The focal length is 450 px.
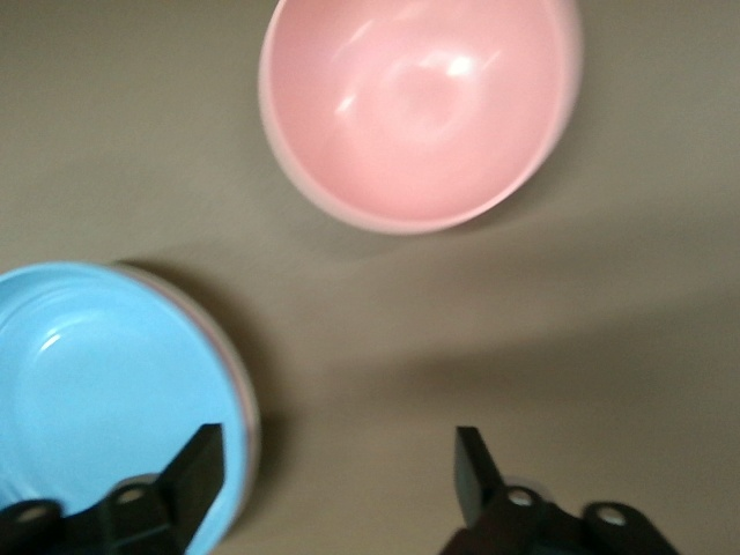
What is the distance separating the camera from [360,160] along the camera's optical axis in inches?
9.40

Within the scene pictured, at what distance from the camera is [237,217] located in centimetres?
26.7

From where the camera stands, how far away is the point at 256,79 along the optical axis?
10.06 inches

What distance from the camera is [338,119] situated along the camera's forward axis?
23.7 cm

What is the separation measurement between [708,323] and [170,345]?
30.1cm

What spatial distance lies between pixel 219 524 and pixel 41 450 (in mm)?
134

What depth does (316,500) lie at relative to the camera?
0.281 meters

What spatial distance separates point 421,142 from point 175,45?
0.515 feet

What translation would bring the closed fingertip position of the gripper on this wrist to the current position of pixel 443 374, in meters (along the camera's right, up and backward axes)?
(0.052, 0.005, -0.097)

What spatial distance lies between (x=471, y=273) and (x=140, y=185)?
207 millimetres

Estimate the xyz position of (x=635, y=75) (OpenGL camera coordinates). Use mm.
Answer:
(135, 105, -228)

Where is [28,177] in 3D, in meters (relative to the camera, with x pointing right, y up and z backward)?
(-0.221, 0.065, -0.284)

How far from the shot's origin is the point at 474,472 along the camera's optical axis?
121mm

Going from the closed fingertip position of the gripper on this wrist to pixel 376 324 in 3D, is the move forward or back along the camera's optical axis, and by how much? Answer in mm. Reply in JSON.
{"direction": "forward", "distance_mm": 99}

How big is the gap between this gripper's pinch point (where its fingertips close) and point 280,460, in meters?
0.138

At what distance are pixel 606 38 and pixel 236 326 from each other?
25.9cm

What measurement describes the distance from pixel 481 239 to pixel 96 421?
0.262 metres

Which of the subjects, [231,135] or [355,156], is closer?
[355,156]

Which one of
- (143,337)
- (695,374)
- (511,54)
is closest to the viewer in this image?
(511,54)

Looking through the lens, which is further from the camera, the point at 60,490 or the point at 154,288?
the point at 60,490

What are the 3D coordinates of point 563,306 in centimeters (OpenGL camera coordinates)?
(10.5, -1.5, -24.7)

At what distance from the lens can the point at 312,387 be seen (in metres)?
0.273

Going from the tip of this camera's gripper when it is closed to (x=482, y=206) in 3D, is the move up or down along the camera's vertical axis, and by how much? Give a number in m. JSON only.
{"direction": "up", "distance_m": 0.091}

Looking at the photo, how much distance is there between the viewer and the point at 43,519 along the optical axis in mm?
99

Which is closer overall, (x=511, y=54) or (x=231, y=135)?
(x=511, y=54)

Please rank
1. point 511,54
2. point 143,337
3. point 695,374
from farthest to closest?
point 143,337 > point 695,374 > point 511,54

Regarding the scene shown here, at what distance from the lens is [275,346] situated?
0.273 metres
